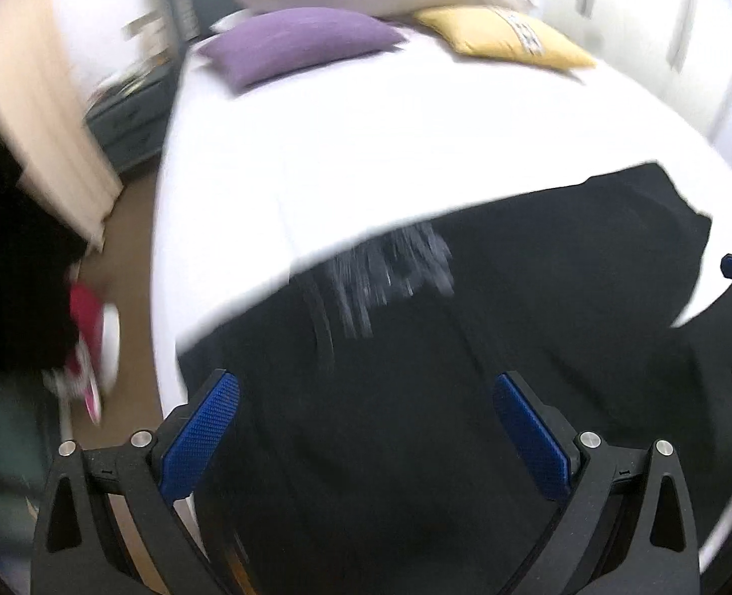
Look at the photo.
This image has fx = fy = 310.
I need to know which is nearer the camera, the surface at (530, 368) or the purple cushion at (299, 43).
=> the surface at (530, 368)
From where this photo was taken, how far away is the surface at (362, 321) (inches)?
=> 9.6 inches
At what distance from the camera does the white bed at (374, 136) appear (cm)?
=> 38.2 centimeters
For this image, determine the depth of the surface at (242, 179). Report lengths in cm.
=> 34.3 centimeters
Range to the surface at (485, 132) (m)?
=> 0.397 meters
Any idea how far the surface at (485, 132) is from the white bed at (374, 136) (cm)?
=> 17.3 centimeters
